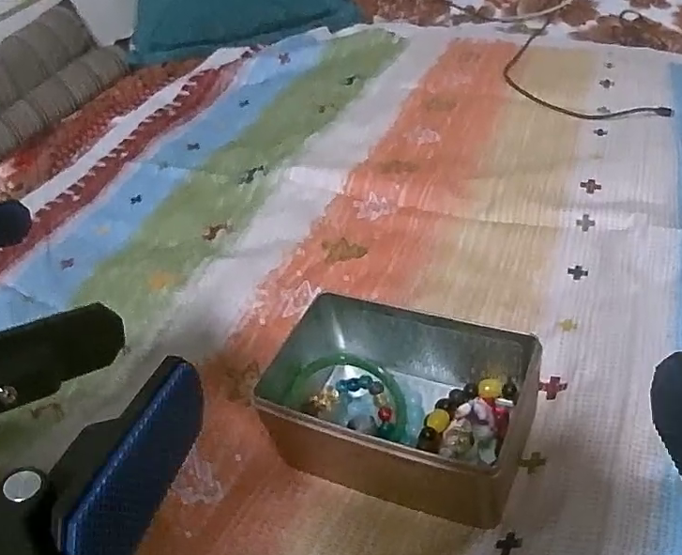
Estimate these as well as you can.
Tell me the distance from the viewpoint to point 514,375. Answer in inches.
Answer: 13.0 in
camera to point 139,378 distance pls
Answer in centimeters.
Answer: 40.6 cm
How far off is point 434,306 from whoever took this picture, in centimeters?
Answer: 42.7 cm
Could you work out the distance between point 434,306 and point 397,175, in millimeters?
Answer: 178 mm
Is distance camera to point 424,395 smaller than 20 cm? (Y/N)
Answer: N
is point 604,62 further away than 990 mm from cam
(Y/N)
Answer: N
